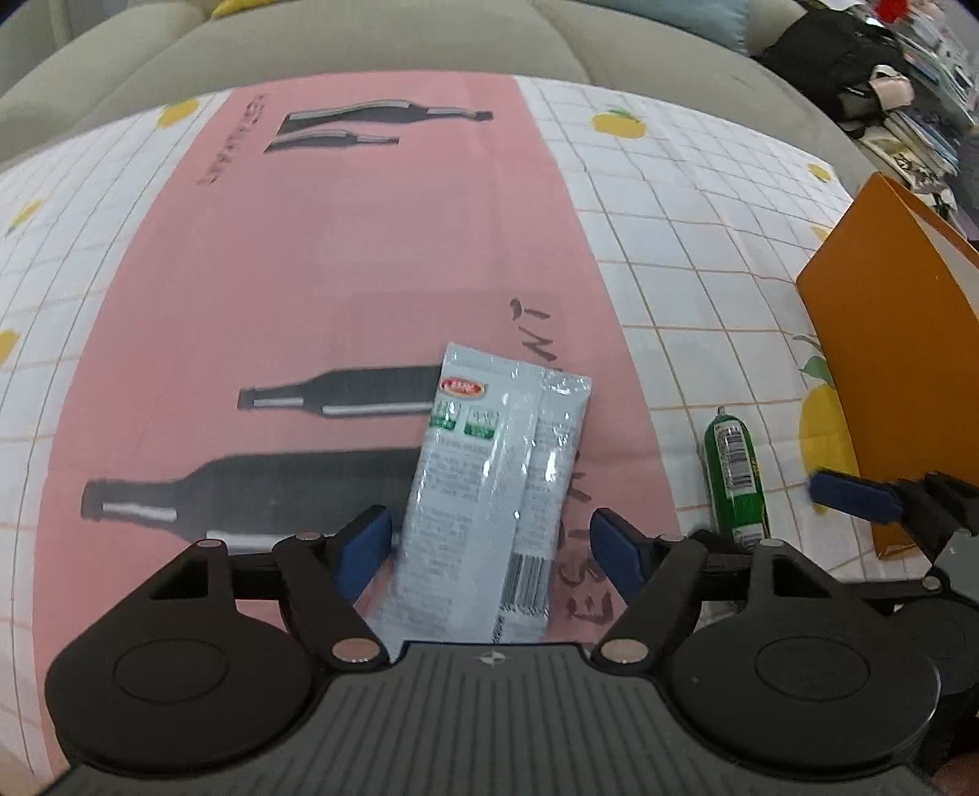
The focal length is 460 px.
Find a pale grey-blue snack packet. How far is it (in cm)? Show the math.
Pixel: (489, 467)
Edge pixels: (410, 492), (557, 529)
Span in the image = √((557 - 410)² + (529 - 492)²) = 152 px
Real span ≈ 5.1 cm
Distance from the camera = focal length · real span / span in the image = 460 · 5.1 / 152 = 15.4 cm
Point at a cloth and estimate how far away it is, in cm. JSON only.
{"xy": [672, 215], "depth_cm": 28.2}
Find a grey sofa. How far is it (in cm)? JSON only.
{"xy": [429, 48], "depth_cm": 40.2}
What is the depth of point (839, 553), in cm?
17.7
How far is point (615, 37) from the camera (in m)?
0.540
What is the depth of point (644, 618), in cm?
6.8
